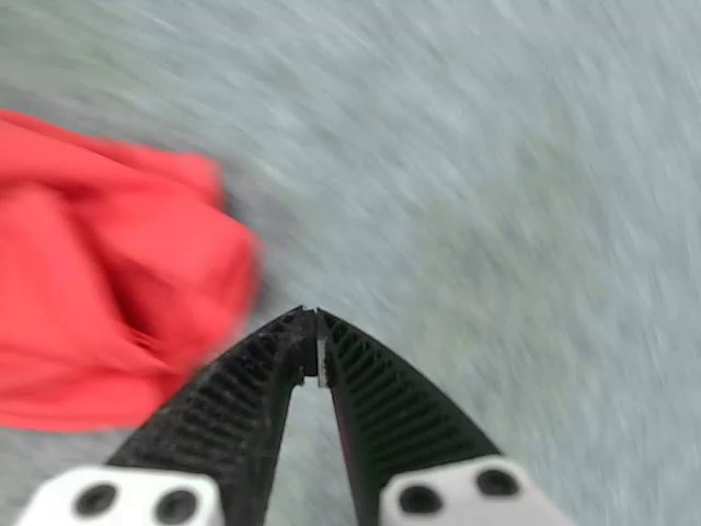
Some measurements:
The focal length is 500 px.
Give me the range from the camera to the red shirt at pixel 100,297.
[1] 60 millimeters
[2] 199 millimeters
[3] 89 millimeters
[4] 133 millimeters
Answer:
2
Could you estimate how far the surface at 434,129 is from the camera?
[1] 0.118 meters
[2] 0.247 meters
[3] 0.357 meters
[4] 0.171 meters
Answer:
2
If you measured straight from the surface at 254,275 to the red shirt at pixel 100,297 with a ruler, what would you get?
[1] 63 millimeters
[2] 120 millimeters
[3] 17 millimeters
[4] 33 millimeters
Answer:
1
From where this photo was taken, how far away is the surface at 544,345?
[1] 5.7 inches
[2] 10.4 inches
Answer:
2
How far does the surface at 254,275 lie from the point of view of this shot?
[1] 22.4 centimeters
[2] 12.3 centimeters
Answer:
1
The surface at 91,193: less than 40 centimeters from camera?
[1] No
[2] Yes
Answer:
2
